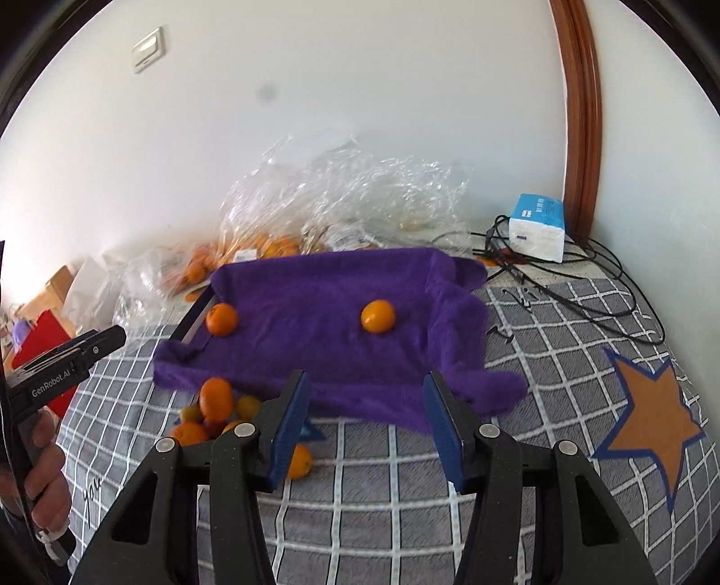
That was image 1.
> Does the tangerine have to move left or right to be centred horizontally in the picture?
right
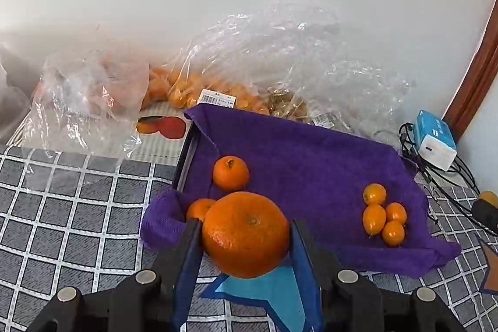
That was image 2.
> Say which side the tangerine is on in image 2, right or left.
right
